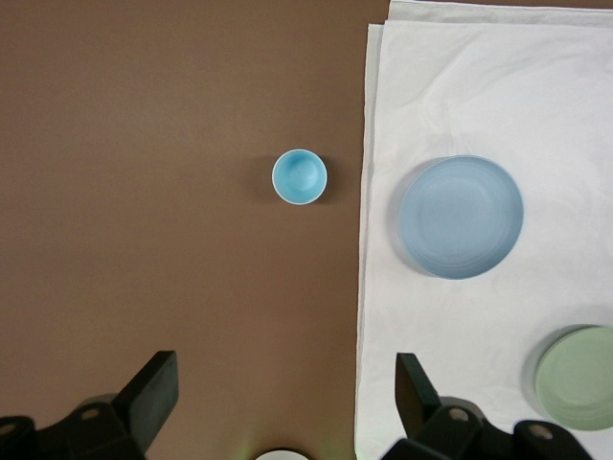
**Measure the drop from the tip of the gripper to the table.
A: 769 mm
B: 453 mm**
B

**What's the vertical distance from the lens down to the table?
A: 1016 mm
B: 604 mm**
B

